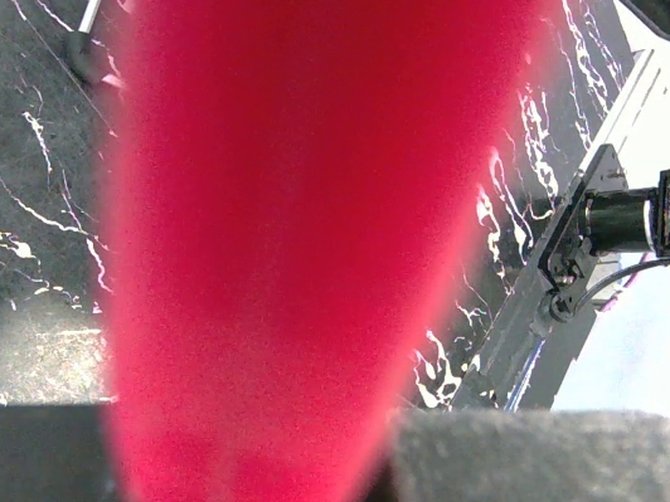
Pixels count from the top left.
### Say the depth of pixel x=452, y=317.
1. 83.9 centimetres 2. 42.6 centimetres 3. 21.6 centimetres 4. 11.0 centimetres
2. 42.6 centimetres

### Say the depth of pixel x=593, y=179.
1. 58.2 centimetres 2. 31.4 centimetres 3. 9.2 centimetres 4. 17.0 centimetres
1. 58.2 centimetres

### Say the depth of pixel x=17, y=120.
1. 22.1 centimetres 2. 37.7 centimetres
1. 22.1 centimetres

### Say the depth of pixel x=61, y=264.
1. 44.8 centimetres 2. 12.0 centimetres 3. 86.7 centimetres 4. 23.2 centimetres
4. 23.2 centimetres

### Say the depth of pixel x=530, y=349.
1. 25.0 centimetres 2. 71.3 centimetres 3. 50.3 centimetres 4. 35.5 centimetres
3. 50.3 centimetres

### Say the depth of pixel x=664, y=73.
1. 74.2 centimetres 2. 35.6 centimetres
1. 74.2 centimetres

